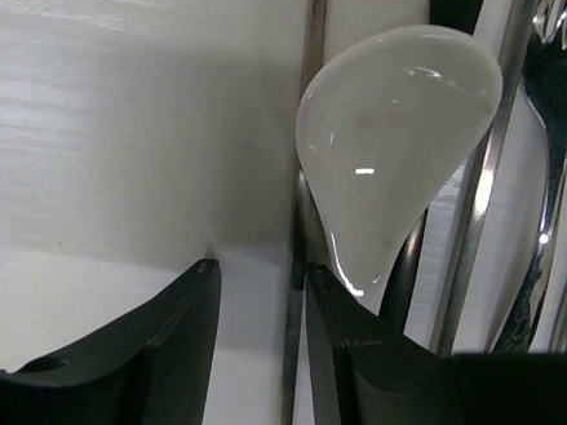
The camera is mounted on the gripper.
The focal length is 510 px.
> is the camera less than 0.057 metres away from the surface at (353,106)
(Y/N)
N
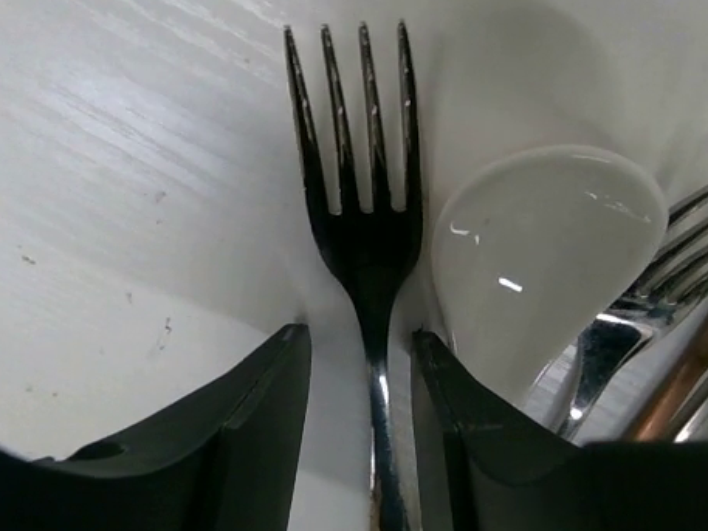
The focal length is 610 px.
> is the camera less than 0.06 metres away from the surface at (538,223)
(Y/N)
N
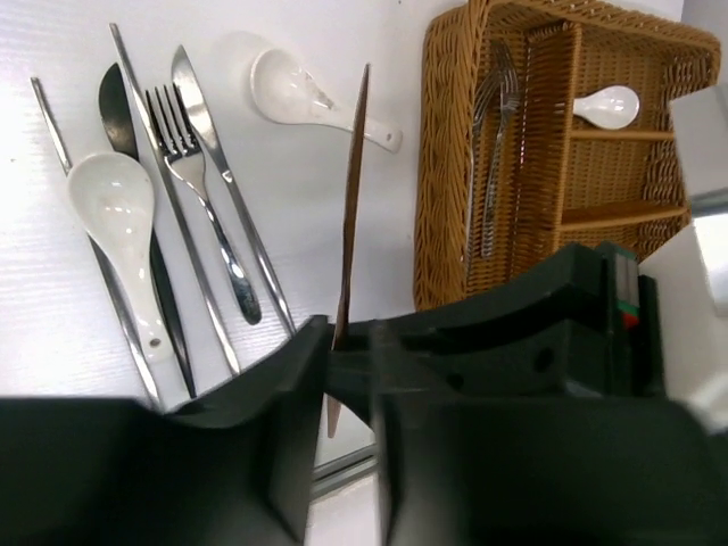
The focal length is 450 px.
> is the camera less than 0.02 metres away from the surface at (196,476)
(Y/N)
N
